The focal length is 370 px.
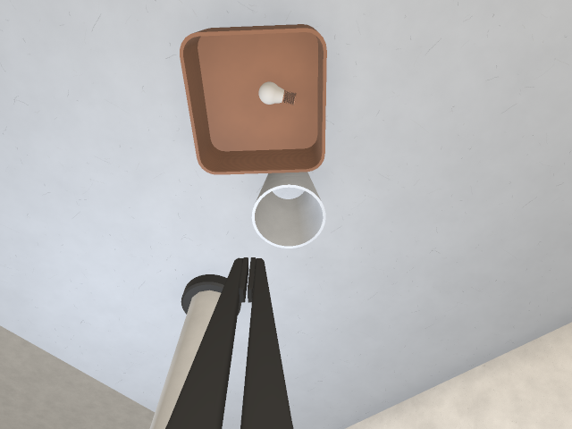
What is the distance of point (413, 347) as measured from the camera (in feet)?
2.056

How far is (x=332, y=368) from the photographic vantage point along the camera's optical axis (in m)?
0.655

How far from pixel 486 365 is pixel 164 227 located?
1.939ft

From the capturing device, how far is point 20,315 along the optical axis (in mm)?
590

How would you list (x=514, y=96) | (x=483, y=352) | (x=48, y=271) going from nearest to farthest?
(x=514, y=96), (x=48, y=271), (x=483, y=352)

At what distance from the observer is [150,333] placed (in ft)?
2.004

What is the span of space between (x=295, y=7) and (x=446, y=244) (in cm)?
36.5

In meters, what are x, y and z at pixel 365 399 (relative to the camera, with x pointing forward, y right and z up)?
(0.699, 0.153, -0.352)

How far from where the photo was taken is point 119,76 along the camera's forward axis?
0.407 m

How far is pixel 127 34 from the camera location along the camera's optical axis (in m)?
0.386

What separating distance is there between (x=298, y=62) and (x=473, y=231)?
0.331 m

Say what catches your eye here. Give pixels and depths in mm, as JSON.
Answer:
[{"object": "bin", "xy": [239, 107], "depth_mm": 421}, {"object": "cup", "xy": [289, 210], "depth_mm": 460}, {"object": "bulb", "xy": [275, 94], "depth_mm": 393}]

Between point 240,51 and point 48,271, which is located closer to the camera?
point 240,51

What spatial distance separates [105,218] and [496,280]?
1.879ft

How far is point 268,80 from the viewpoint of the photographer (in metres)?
0.406

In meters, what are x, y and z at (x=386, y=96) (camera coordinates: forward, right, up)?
(0.418, 0.115, 0.134)

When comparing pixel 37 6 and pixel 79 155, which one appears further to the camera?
pixel 79 155

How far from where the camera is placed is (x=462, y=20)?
379 millimetres
